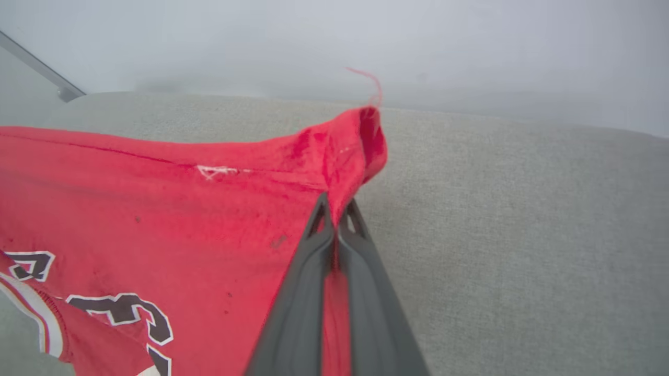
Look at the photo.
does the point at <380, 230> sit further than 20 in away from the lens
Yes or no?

no

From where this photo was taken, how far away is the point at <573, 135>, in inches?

10.9 in

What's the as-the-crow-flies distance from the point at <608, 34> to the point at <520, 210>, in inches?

12.1 in

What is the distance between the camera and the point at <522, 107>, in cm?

45.9 cm

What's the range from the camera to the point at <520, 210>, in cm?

23.9 cm

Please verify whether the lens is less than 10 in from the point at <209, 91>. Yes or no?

no

